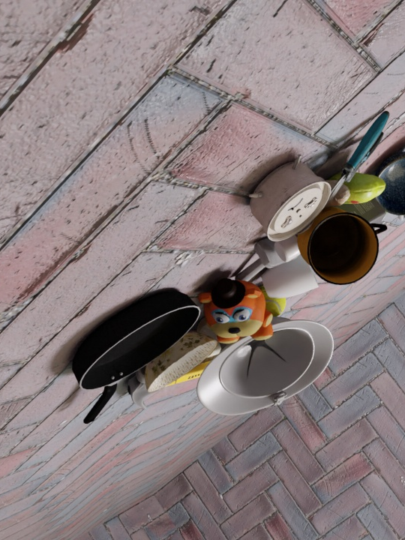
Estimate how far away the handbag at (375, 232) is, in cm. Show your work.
Opposite edges: (368, 221), (360, 279)
Real size across the line of sight ≈ 11.9 cm
Apparent size = √((368 − 360)² + (279 − 221)²) = 59 px
Focal length ≈ 690 px
Distance from the camera = focal length × real size / apparent size = 690 × 11.9 / 59 = 139.2 cm
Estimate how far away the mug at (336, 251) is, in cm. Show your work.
Opposite edges: (298, 234), (375, 262)
Real size across the line of sight ≈ 11.7 cm
Apparent size = √((375 − 298)² + (262 − 234)²) = 82 px
Distance from the camera = focal length × real size / apparent size = 690 × 11.7 / 82 = 98.5 cm
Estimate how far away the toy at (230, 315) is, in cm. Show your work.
Opposite edges: (204, 315), (272, 315)
Real size across the line of sight ≈ 11.1 cm
Apparent size = 272 − 204 = 68 px
Distance from the camera = focal length × real size / apparent size = 690 × 11.1 / 68 = 112.6 cm
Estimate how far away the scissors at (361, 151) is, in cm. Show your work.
Opposite edges: (389, 113), (326, 202)
Real size across the line of sight ≈ 15.0 cm
Apparent size = √((389 − 326)² + (202 − 113)²) = 109 px
Distance from the camera = focal length × real size / apparent size = 690 × 15.0 / 109 = 95.0 cm
